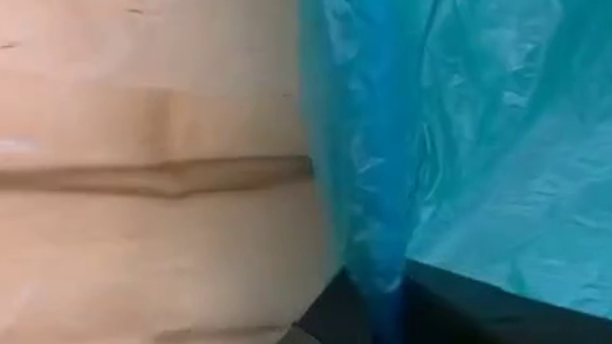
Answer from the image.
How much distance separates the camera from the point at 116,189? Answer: 4.6 inches
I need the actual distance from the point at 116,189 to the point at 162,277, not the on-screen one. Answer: 0.9 inches
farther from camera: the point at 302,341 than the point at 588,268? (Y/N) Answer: N
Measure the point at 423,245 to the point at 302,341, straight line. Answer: 3.3 inches
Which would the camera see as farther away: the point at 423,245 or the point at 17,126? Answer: the point at 423,245
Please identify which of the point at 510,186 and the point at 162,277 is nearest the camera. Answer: the point at 162,277
